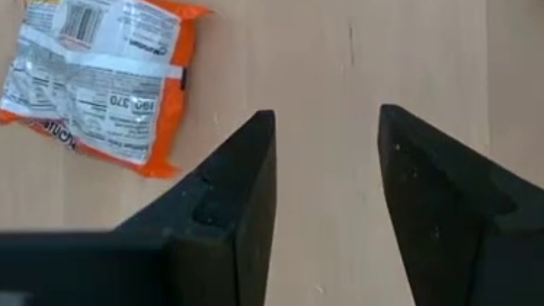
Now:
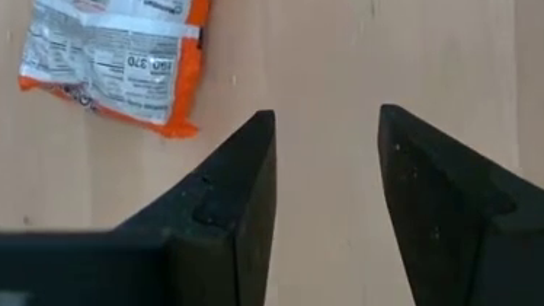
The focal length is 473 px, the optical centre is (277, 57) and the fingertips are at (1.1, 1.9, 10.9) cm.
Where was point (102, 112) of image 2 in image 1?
[81, 150]
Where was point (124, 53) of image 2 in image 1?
[106, 91]
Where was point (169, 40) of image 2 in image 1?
[152, 80]
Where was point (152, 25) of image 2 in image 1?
[136, 65]
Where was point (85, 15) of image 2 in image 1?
[69, 52]
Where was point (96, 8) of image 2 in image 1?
[81, 46]
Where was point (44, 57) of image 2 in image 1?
[25, 92]
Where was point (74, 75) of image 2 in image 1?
[55, 110]
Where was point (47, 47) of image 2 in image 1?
[29, 82]
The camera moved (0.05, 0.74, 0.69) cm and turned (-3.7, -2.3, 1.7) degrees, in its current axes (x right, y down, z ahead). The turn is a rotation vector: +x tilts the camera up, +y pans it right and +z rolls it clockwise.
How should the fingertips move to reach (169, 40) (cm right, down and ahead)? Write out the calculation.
In image 1: (152, 80)
Lens distortion: small
With the camera's turn undone = (152, 80) rotated by (3.7, 2.3, -1.7) degrees = (173, 53)
Disparity in y = 53 − 40 = 13 px
Pixels from centre = 53 − 57 = -4 px
Depth = (focal length × move down − pixels from centre × move ahead) ÷ disparity = (473 × 0.74 − (-4) × 0.69) ÷ 13 = (350.02 − (-2.76)) ÷ 13 = 352.78 ÷ 13 = 27.1 cm
Right of the camera = (x − centre x) × depth ÷ focal length = (169 − 277) × 27.1 ÷ 473 = -6.2 cm
Down from the camera = (y − centre y) × depth ÷ focal length = (40 − 57) × 27.1 ÷ 473 = -1.0 cm
From the fingertips = (right, down, depth) − fingertips = (-6.2, -1.0, 27.1) − (1.1, 1.9, 10.9) = (-7.3, -2.9, 16.2) cm
Between the fingers? no
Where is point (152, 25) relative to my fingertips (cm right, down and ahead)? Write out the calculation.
In image 1: (136, 65)
Lens distortion: small
With the camera's turn undone = (136, 65) rotated by (3.7, 2.3, -1.7) degrees = (156, 38)
Disparity in y = 38 − 25 = 13 px
Pixels from centre = 38 − 57 = -19 px
Depth = (focal length × move down − pixels from centre × move ahead) ÷ disparity = (473 × 0.74 − (-19) × 0.69) ÷ 13 = (350.02 − (-13.11)) ÷ 13 = 363.13 ÷ 13 = 27.9 cm
Right of the camera = (x − centre x) × depth ÷ focal length = (152 − 277) × 27.9 ÷ 473 = -7.4 cm
Down from the camera = (y − centre y) × depth ÷ focal length = (25 − 57) × 27.9 ÷ 473 = -1.9 cm
From the fingertips = (right, down, depth) − fingertips = (-7.4, -1.9, 27.9) − (1.1, 1.9, 10.9) = (-8.5, -3.8, 17.0) cm
Between the fingers? no
